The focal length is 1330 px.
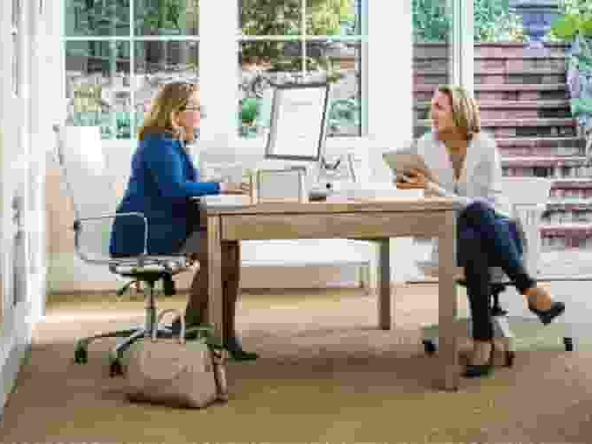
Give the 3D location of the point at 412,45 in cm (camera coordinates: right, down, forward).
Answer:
(68, -103, 772)

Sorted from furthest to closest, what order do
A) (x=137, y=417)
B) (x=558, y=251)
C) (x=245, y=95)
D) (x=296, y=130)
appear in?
(x=558, y=251) → (x=245, y=95) → (x=296, y=130) → (x=137, y=417)

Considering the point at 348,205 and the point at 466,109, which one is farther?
the point at 466,109

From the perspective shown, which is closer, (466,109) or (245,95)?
(466,109)

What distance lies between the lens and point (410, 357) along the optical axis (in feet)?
17.5

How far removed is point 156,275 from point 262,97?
2.53 meters

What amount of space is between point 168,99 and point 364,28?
2.58 metres

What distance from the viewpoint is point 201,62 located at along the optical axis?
7.45 meters

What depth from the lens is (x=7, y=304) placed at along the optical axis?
4.91m

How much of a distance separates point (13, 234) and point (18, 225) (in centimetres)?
31

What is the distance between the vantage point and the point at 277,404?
4466 millimetres

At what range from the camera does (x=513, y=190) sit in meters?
5.90

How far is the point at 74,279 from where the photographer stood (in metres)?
7.46

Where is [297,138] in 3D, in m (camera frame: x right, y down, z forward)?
(0.01, -0.32, 5.13)

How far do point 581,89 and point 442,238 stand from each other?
255 inches

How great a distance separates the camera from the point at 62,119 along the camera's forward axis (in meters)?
7.36

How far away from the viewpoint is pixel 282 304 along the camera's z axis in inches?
274

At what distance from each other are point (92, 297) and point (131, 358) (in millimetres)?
2802

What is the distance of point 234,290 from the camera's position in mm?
5301

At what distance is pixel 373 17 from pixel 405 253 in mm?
1364

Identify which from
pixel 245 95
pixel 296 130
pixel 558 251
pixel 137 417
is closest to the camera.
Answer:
pixel 137 417

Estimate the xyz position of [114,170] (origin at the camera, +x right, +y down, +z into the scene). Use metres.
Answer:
(-1.00, -0.28, 7.33)

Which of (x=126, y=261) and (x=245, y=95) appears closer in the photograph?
(x=126, y=261)
